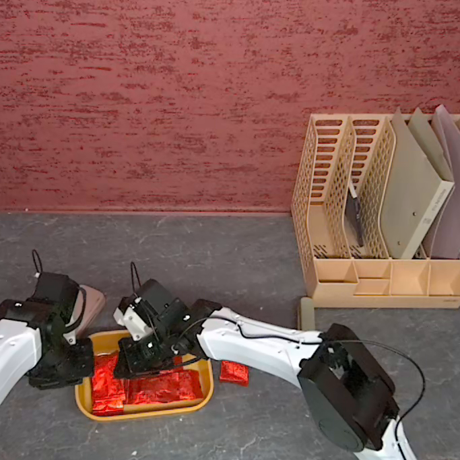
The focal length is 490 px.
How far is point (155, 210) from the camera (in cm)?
126.8
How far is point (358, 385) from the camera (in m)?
0.588
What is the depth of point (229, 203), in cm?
125.3
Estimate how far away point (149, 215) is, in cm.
125.9
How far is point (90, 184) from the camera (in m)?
1.200
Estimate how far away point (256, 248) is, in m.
1.169
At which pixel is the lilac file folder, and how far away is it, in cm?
(454, 232), 102.6 cm
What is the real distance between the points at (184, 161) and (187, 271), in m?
0.258
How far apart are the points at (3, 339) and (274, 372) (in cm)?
33.5
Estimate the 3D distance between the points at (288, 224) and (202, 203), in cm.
22.4
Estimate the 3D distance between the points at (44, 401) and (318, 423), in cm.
54.5
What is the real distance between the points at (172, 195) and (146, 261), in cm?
19.7
